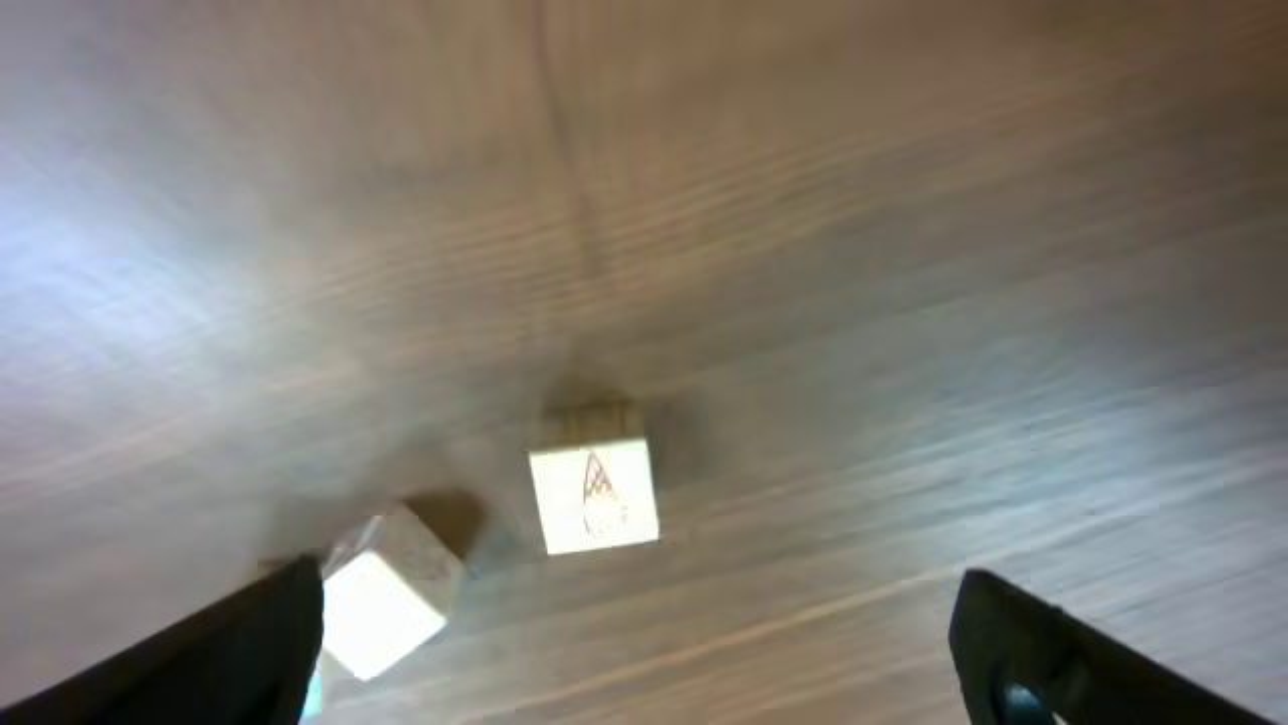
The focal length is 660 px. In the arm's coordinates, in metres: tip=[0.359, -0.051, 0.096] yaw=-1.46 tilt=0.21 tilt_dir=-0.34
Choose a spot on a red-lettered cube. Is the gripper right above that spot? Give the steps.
Red-lettered cube: at (596, 496)
Spot straight below the gripper: (609, 415)
Error right in the picture: about -0.004 m
Error up in the picture: about -0.019 m
Picture right, in the arm's axes = (cos(yaw), sin(yaw)) = (cos(-1.46), sin(-1.46)) = (0.111, -0.994)
Picture up, in the arm's axes = (-sin(yaw), cos(yaw)) = (0.994, 0.111)
Move = error right * picture right + error up * picture up = -0.004 * (0.111, -0.994) + (-0.019) * (0.994, 0.111) = (-0.019, 0.002) m
New position = tip + move = (0.359, -0.051) + (-0.019, 0.002) = (0.340, -0.049) m
Distance to move = sqrt((-0.019)^2 + 0.002^2) = 0.019 m
Lined up (within 0.02 m)? 0.019 < 0.02, so yes
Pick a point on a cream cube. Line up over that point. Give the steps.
Cream cube: at (389, 585)
Spot straight below the gripper: (609, 415)
Error right in the picture: about -0.060 m
Error up in the picture: about -0.043 m
Picture right, in the arm's axes = (cos(yaw), sin(yaw)) = (cos(-1.46), sin(-1.46)) = (0.111, -0.994)
Picture up, in the arm's axes = (-sin(yaw), cos(yaw)) = (0.994, 0.111)
Move = error right * picture right + error up * picture up = -0.060 * (0.111, -0.994) + (-0.043) * (0.994, 0.111) = (-0.049, 0.055) m
New position = tip + move = (0.359, -0.051) + (-0.049, 0.055) = (0.310, 0.004) m
Distance to move = sqrt((-0.049)^2 + 0.055^2) = 0.074 m
Lined up before moving (within 0.02 m)? 0.074 >= 0.02, so no
